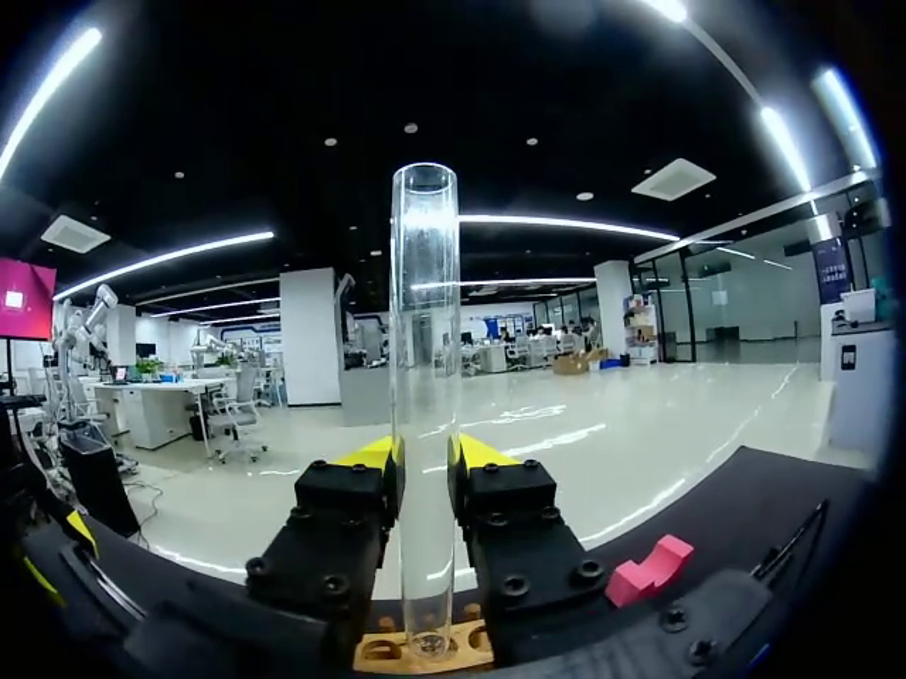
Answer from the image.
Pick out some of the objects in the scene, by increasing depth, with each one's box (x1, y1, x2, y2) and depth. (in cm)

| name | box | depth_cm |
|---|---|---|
| white office chair | [207, 366, 268, 464] | 241.3 |
| cardboard box | [631, 325, 657, 342] | 491.7 |
| cardboard box | [554, 355, 589, 375] | 560.1 |
| white office chair | [559, 332, 580, 354] | 569.9 |
| white desk | [477, 344, 507, 373] | 570.4 |
| white office chair | [505, 344, 529, 371] | 571.2 |
| white office chair | [528, 338, 548, 368] | 571.4 |

